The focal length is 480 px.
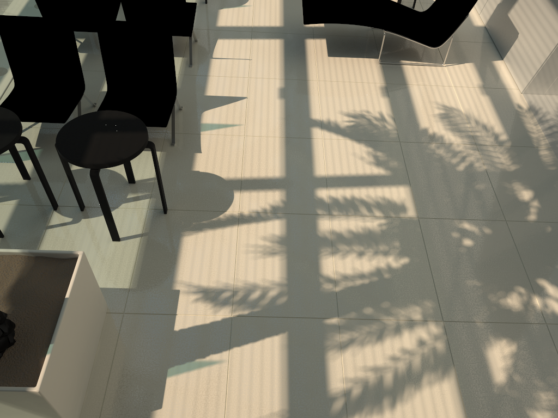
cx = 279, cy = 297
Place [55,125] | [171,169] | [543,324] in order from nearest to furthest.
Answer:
[543,324]
[171,169]
[55,125]

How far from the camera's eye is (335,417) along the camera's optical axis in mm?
3200

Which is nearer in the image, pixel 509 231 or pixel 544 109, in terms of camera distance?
pixel 509 231

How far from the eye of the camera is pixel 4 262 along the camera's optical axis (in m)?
3.07

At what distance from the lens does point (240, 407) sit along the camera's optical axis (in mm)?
3213

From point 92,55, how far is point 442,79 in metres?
4.27

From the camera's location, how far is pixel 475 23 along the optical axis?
6741mm

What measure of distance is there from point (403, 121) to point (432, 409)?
3.39 metres

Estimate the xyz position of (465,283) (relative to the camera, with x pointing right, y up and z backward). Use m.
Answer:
(1.54, 0.11, -3.93)

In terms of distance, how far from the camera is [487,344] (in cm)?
359

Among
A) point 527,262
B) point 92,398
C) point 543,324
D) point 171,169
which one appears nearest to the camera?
point 92,398

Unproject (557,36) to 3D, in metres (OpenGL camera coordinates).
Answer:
(3.07, 2.88, -5.24)

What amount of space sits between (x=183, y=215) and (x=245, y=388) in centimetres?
178

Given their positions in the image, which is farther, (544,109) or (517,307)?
(544,109)

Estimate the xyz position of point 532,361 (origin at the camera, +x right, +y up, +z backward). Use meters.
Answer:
(1.88, -0.48, -3.53)

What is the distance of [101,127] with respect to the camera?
12.1 feet

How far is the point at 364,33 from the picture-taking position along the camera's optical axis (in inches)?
253

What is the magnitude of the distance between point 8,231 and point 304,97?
3418mm

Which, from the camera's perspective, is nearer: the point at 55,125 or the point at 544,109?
the point at 55,125

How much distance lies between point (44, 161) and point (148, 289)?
1.95m

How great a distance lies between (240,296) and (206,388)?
812mm

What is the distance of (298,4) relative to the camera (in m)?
6.84

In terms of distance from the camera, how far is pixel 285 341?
3.53 metres
